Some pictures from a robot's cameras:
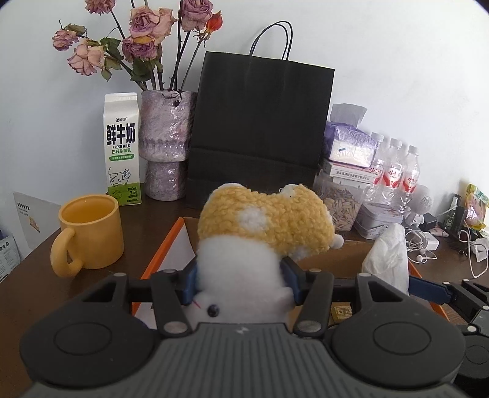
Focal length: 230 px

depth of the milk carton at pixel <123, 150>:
39.3 cm
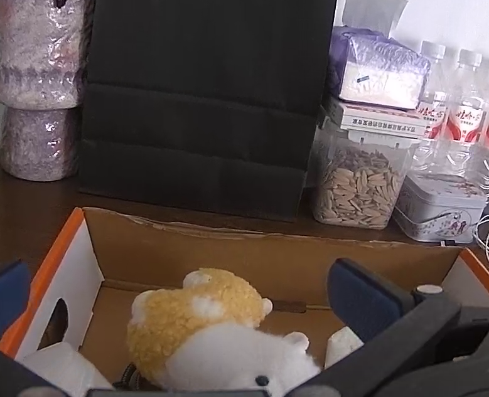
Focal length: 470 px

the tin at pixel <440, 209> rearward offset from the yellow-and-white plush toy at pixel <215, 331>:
28.1 cm
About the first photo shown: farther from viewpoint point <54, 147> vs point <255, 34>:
Point <54, 147>
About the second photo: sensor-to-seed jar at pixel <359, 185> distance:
52.5 cm
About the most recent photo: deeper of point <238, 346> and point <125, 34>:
Point <125, 34>
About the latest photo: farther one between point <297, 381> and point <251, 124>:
Point <251, 124>
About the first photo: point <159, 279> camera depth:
9.2 cm
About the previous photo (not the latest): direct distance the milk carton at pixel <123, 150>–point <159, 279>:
38.5 cm
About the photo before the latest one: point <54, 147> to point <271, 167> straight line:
73.0 cm
